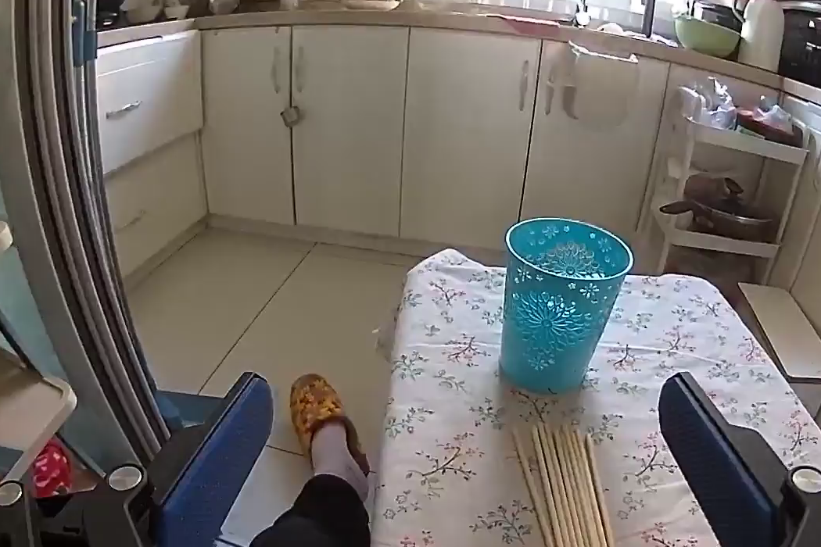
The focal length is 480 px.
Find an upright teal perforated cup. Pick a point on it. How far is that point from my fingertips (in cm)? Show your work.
Where the fingertips would meet: at (462, 368), depth ≈ 13.1 cm
Upright teal perforated cup: at (564, 313), depth ≈ 44.0 cm
Ahead = object depth - fingertip depth = 44.0 - 13.1 = 30.9 cm
Right of the fingertips ≈ 9.4 cm
Down from the fingertips ≈ 3.1 cm
Distance = √(ahead² + right² + down²) = √(30.9² + 9.4² + 3.1²) = 32.4 cm
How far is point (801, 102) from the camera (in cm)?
104.3
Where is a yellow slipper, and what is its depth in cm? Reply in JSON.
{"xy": [322, 413], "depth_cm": 85.8}
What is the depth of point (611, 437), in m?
0.44
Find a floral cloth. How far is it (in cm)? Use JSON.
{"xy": [670, 358], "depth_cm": 56.3}
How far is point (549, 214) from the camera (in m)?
1.43
